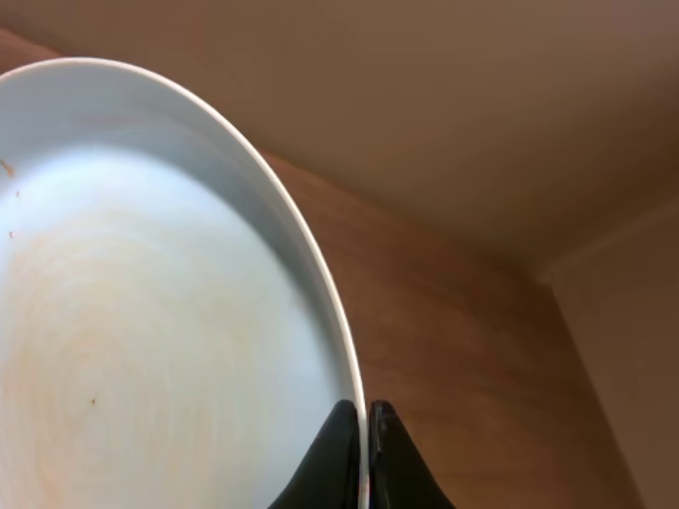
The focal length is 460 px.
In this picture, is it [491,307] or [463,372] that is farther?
[491,307]

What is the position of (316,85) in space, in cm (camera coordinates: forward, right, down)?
(45.9, -2.2, -16.9)

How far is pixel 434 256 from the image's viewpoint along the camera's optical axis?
2.151ft

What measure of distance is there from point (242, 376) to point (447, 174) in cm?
52.0

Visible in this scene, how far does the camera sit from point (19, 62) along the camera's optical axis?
0.374 meters

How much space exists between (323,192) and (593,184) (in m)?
0.410

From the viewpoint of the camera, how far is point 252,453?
0.398ft

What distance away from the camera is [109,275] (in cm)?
13.6

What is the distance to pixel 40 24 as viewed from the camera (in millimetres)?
381

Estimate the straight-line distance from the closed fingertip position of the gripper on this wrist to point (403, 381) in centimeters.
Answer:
39.6

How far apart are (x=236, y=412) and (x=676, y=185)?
0.805m

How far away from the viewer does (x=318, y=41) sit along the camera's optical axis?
421 mm

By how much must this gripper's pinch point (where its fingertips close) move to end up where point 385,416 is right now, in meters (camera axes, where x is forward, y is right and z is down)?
(-0.012, 0.004, -0.005)

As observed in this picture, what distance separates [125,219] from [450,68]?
1.354 ft

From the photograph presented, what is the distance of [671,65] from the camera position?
500 millimetres

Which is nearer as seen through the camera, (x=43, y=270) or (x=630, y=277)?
(x=43, y=270)

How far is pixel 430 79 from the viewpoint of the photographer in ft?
1.545

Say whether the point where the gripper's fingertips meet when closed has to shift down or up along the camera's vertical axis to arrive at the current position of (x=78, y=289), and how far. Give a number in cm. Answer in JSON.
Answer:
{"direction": "up", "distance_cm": 2.4}

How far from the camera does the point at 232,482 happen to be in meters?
0.122

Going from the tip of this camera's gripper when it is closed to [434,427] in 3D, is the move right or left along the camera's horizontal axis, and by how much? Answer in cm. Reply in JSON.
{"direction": "right", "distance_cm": 9.4}

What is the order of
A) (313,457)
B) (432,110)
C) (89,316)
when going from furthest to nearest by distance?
(432,110), (89,316), (313,457)

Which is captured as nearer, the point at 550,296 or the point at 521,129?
the point at 521,129

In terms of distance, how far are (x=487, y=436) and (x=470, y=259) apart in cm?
29.2

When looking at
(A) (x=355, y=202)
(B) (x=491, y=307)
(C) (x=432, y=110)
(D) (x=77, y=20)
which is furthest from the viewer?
(B) (x=491, y=307)

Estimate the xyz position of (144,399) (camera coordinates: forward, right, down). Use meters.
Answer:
(0.132, -0.054, 0.041)

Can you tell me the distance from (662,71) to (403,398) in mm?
474

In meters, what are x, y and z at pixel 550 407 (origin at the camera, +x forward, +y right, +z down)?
(0.647, 0.307, 0.222)
